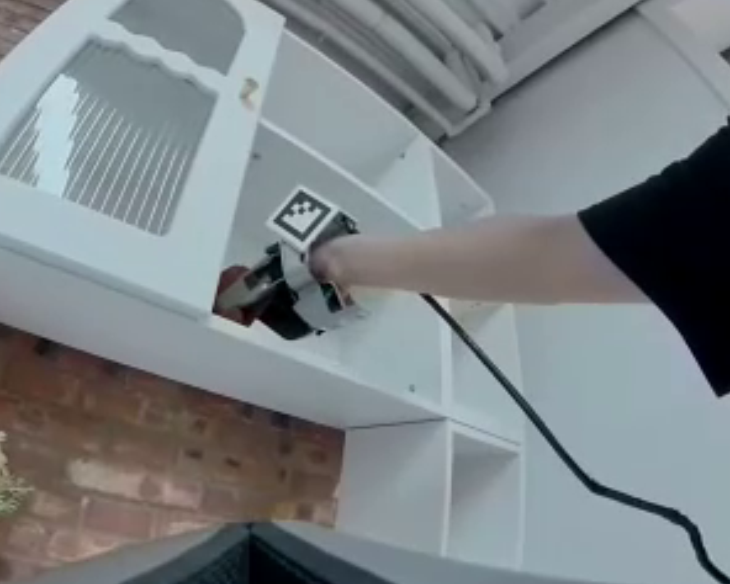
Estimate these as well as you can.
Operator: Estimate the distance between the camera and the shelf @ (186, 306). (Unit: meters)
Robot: 0.307 meters.
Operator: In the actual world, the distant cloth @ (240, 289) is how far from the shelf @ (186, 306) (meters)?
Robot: 0.127 meters.
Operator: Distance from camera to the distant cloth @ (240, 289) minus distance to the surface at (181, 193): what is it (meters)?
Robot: 0.083 meters.
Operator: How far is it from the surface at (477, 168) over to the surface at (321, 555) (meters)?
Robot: 1.801 meters.
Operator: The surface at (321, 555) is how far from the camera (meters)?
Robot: 0.079 meters.
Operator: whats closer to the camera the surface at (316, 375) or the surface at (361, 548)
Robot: The surface at (361, 548).
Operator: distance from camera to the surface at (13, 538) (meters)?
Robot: 0.295 meters.
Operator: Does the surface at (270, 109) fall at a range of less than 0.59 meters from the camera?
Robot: No.
